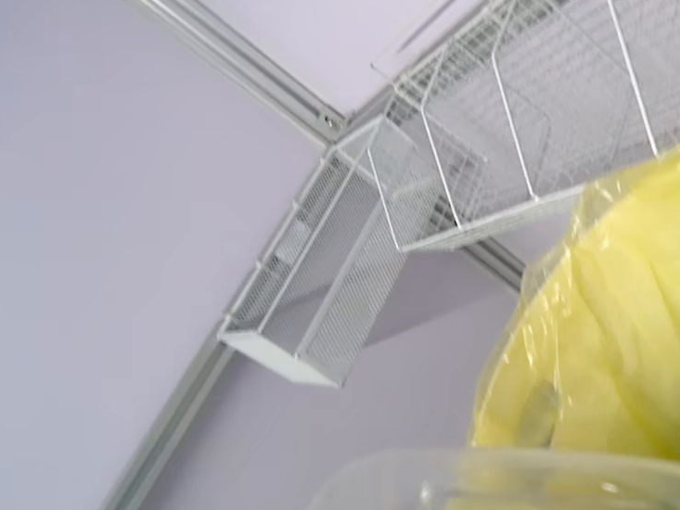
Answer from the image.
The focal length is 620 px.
The distance from the camera to pixel 130,443 is 0.74 meters.
Between pixel 593,14 and pixel 94,24, the one closer to the camera is pixel 593,14.
The depth of pixel 558,388 is 0.37 meters.
The distance between the camera and pixel 141,331 comes out to 0.76 meters.
